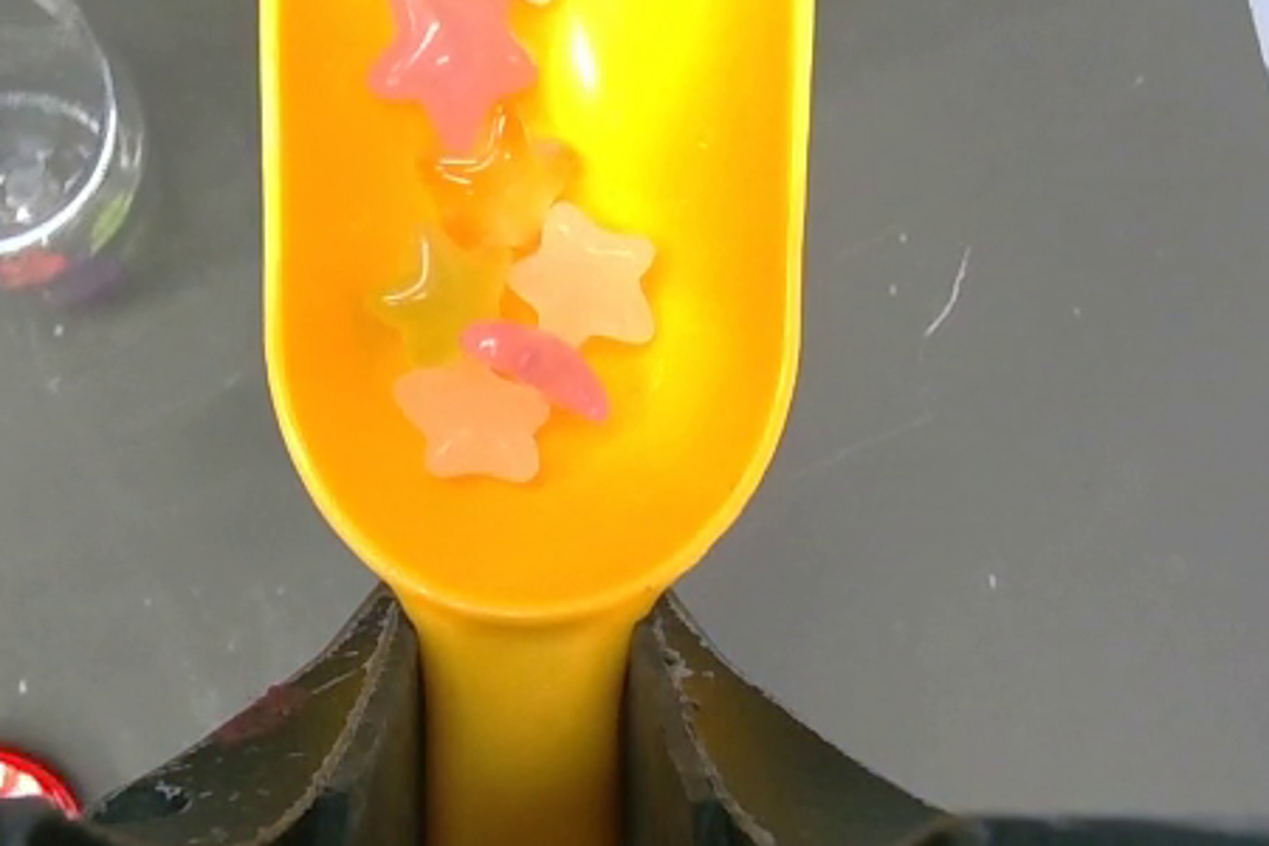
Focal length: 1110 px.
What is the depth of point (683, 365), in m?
0.121
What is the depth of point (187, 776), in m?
0.080
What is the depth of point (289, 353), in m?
0.117
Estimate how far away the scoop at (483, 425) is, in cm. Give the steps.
Real span ≈ 5.3 cm
Edges: (280, 425), (782, 425)
Apparent span = 782 − 280 = 502 px
Distance from the camera = focal length × real span / apparent span = 1110 × 5.3 / 502 = 11.7 cm
